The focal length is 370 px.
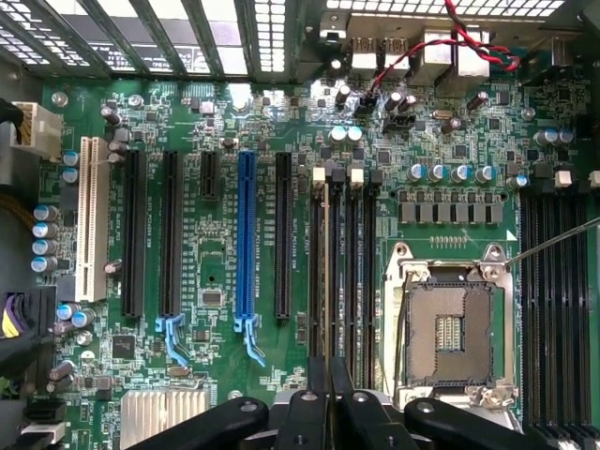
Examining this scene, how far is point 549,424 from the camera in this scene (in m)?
0.21

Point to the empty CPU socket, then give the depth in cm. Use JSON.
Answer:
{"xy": [449, 331], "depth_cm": 21.2}

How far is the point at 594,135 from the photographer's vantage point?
0.721ft

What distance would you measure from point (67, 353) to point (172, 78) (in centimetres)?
16.4

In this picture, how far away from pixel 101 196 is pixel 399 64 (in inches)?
6.97

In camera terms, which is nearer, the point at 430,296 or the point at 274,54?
the point at 274,54

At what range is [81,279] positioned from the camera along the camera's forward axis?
190 millimetres

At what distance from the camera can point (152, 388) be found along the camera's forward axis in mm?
202

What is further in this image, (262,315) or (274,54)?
(262,315)

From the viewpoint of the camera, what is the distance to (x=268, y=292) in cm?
20.9

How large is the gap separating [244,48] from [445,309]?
0.581ft

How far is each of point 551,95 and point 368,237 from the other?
0.473 feet

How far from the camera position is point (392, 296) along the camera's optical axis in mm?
210

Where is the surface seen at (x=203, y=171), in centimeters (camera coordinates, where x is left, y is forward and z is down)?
(5.3, 20.4, -3.2)

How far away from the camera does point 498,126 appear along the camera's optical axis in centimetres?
21.8

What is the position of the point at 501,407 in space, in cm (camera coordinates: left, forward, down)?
(-11.4, 20.6, 10.1)

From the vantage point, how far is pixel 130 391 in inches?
7.88

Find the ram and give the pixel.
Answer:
(325,272)
